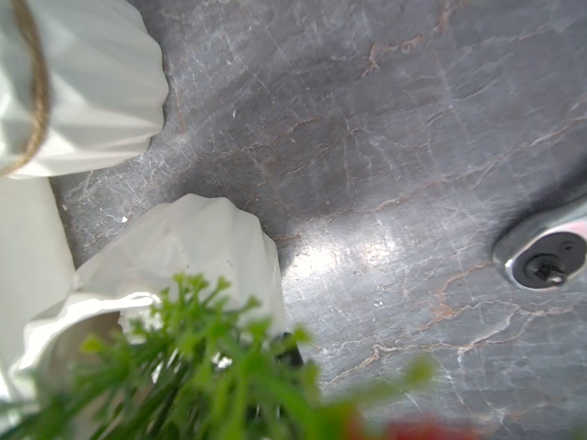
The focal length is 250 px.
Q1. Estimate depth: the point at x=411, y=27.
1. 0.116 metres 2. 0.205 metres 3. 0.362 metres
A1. 1.

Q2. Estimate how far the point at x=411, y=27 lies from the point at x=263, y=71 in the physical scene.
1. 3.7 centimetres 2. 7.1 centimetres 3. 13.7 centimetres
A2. 2.

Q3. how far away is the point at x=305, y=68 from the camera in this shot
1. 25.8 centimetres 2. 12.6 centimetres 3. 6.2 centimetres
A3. 2.

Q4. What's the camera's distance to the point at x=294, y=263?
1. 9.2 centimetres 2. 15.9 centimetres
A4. 2.

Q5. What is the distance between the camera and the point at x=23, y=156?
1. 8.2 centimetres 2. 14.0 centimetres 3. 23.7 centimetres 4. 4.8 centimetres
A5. 1.

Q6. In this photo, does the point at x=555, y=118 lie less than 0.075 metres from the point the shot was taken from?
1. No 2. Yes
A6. 1.

